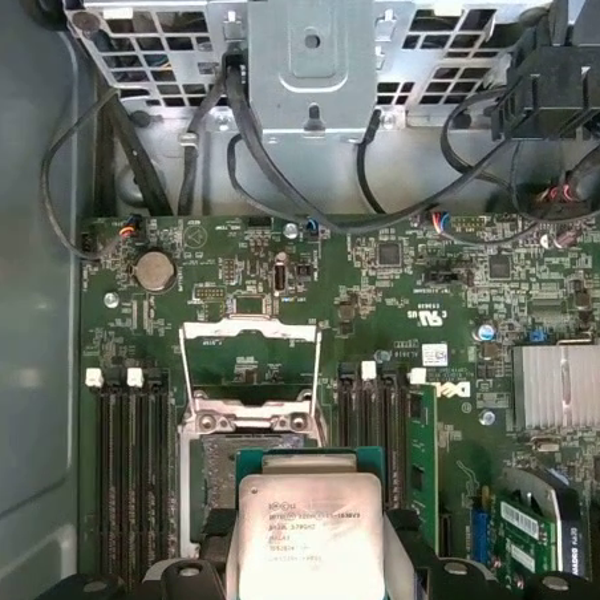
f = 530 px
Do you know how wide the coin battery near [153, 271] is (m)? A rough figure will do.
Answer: The coin battery near [153, 271]: about 0.02 m.
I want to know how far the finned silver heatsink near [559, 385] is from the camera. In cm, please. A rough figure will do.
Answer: Roughly 26 cm from the viewpoint.
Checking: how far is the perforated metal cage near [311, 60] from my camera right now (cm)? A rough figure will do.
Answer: Approximately 20 cm.
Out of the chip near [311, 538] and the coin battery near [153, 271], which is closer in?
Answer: That's the chip.
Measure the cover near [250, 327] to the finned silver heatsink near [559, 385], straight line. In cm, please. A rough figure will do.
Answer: That's roughly 16 cm.
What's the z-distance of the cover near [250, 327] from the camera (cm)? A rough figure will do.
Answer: It's 27 cm away.
